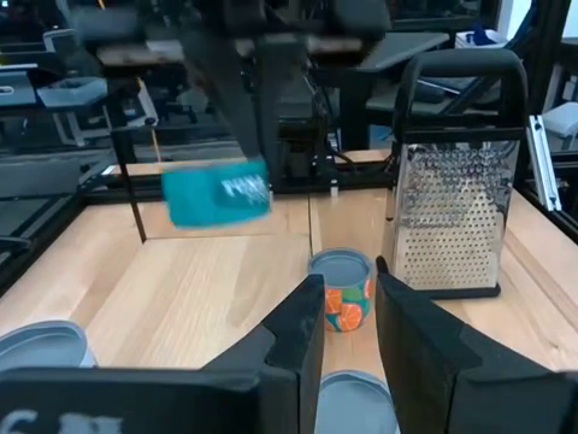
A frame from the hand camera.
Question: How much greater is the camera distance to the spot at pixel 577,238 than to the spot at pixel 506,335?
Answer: 13.1 cm

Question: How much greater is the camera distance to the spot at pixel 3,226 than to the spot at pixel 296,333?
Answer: 250.7 cm

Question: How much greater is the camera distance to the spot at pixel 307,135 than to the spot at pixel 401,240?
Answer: 22.6 cm

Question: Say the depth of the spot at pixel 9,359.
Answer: 22.9 cm

